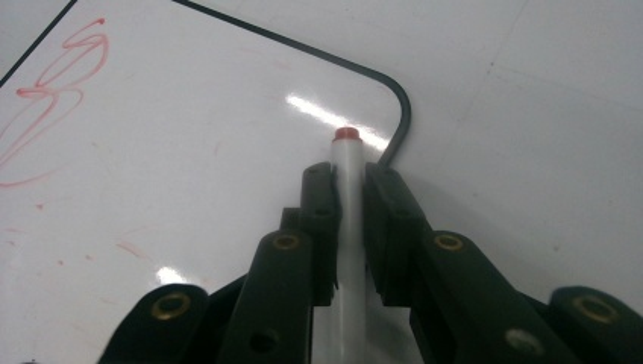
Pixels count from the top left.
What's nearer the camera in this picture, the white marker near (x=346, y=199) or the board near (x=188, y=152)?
white marker

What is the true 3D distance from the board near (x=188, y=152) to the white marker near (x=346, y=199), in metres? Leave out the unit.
0.075

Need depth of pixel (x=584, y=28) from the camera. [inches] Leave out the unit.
4.7

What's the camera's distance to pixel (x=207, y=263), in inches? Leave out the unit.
4.7

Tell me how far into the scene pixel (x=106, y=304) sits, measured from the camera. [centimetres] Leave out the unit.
12.2

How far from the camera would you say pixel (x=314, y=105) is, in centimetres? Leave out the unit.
12.9

